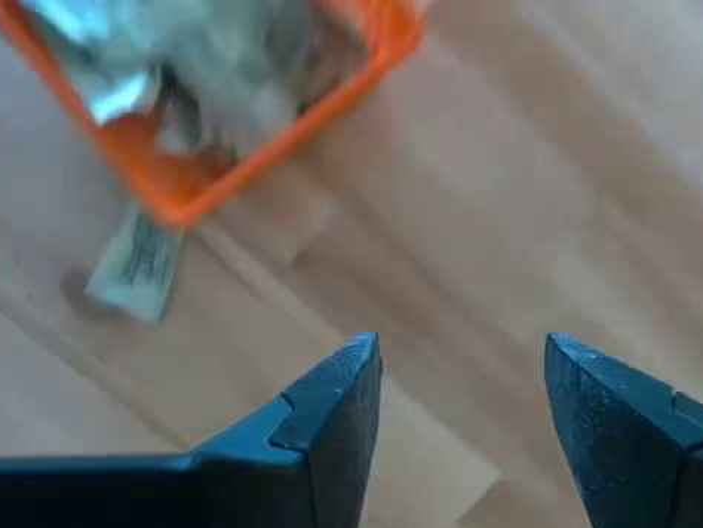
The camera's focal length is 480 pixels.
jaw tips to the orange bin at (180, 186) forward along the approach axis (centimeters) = 8.3
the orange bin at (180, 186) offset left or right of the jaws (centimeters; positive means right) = -10.1
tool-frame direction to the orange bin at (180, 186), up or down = up
